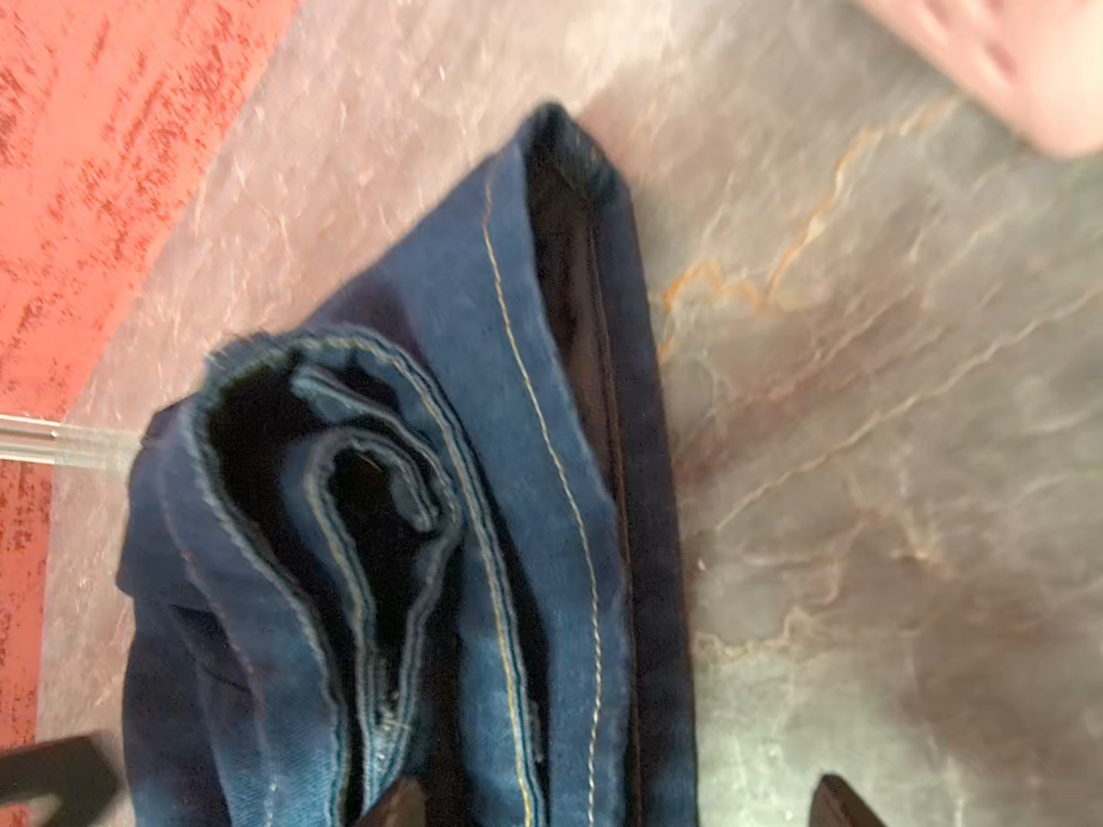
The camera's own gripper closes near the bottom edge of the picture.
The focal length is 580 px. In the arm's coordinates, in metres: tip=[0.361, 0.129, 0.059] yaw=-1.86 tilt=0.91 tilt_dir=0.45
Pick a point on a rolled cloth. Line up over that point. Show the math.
Rolled cloth: pixel (507, 514)
Spot straight below the gripper: (738, 745)
Error right in the image ≈ -0.047 m
Error up in the image ≈ 0.050 m
Image right, in the arm's axes = (cos(yaw), sin(yaw)) = (cos(-1.86), sin(-1.86)) = (-0.285, -0.958)
Image up, in the arm's axes = (-sin(yaw), cos(yaw)) = (0.958, -0.285)
Move = error right · image right + error up · image up = -0.047 · (-0.285, -0.958) + 0.050 · (0.958, -0.285) = (0.061, 0.031) m
Target = tip + move = (0.361, 0.129) + (0.061, 0.031) = (0.422, 0.160) m
Length of the move = √(0.061² + 0.031²) = 0.068 m
Lined up to begin with (within 0.02 m)? 0.068 ≥ 0.02, so no
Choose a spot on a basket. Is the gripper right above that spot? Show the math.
Basket: pixel (1079, 58)
Spot straight below the gripper: (738, 745)
Error right in the image ≈ 0.071 m
Error up in the image ≈ 0.099 m
Image right, in the arm's axes = (cos(yaw), sin(yaw)) = (cos(-1.86), sin(-1.86)) = (-0.285, -0.958)
Image up, in the arm's axes = (-sin(yaw), cos(yaw)) = (0.958, -0.285)
Move = error right · image right + error up · image up = 0.071 · (-0.285, -0.958) + 0.099 · (0.958, -0.285) = (0.075, -0.096) m
Target = tip + move = (0.361, 0.129) + (0.075, -0.096) = (0.436, 0.033) m
Length of the move = √(0.075² + (-0.096)²) = 0.122 m
Lined up (within 0.02 m)? 0.122 ≥ 0.02, so no
